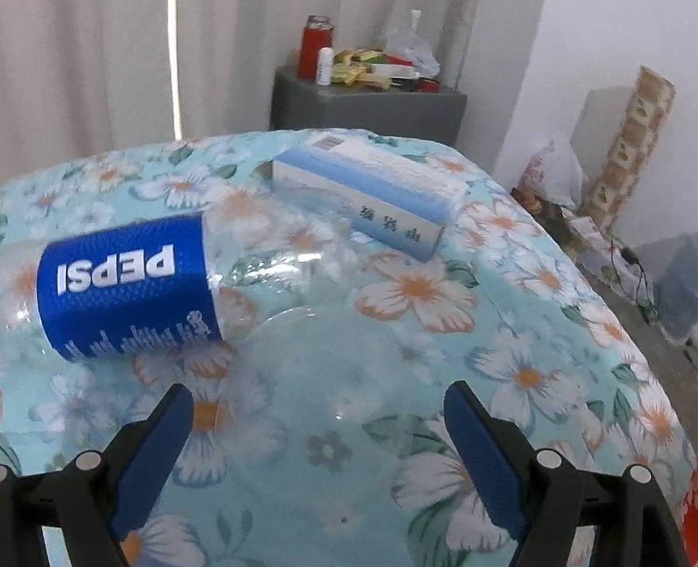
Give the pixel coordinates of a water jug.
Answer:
(693, 284)

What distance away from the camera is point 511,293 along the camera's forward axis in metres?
0.24

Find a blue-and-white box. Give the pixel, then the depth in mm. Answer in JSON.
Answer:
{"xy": [371, 194], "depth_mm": 234}

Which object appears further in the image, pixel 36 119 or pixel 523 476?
pixel 36 119

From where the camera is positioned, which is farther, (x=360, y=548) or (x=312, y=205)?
(x=312, y=205)

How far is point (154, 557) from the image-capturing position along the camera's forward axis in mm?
95

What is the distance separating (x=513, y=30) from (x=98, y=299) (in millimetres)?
1329

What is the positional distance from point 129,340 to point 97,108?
95.4cm

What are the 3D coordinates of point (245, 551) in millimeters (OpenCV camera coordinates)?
(-38, 104, 108)

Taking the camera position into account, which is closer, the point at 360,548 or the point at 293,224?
the point at 360,548

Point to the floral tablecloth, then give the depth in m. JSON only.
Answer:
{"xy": [523, 378], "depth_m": 0.184}

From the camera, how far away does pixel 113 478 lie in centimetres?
5.7

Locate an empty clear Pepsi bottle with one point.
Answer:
(131,290)

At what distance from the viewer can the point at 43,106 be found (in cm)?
61.1

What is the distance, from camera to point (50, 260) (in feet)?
0.37

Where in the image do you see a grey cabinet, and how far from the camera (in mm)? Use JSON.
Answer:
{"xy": [365, 103], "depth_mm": 844}

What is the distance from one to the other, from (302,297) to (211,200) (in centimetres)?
11.7

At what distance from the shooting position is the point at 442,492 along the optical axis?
0.13 m

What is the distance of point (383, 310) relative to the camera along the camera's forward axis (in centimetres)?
20.9

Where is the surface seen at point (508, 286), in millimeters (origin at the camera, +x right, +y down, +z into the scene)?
(116, 2, 245)

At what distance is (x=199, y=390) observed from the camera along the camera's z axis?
0.502ft

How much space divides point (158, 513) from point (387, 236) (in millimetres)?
207
